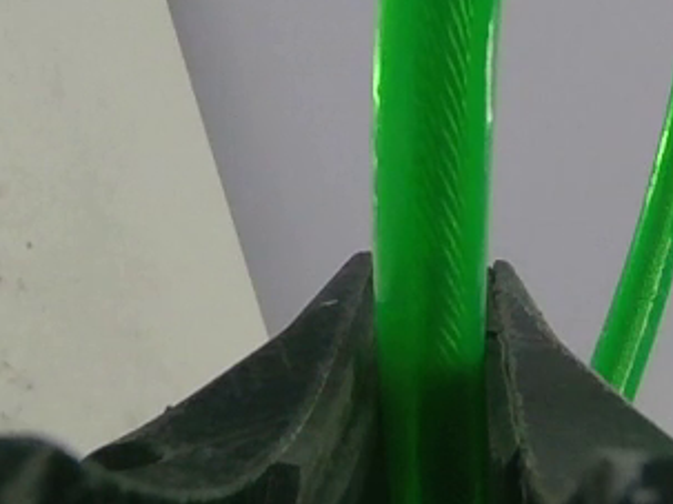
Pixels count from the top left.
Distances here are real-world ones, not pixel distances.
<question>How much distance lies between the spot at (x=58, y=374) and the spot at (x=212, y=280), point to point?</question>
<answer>around 24.2 centimeters</answer>
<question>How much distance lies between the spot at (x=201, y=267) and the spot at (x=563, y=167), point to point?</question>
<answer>around 33.1 centimeters</answer>
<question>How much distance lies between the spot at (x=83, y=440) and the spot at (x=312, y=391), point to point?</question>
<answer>around 49.7 centimeters</answer>
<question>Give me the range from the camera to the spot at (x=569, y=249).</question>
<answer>around 85.0 centimeters</answer>
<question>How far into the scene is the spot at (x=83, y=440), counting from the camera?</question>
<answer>around 56.3 centimeters</answer>
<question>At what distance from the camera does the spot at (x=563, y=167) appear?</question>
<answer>around 85.8 centimeters</answer>
